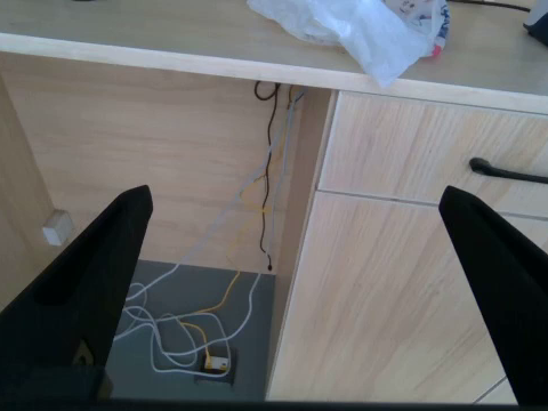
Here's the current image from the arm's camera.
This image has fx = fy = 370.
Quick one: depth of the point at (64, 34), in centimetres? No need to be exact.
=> The distance between the lens and the point at (64, 34) is 38 cm.
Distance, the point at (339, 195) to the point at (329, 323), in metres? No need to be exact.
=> The distance separating the point at (339, 195) and the point at (329, 323) is roughly 0.29 m.
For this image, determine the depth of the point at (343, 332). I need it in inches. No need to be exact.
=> Measured from the camera, the point at (343, 332) is 26 in away.
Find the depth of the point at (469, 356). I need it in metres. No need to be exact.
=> Measured from the camera, the point at (469, 356) is 0.69 m away.
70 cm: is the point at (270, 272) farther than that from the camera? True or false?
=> true
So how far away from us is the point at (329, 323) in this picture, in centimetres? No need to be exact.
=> Looking through the camera, the point at (329, 323) is about 65 cm away.
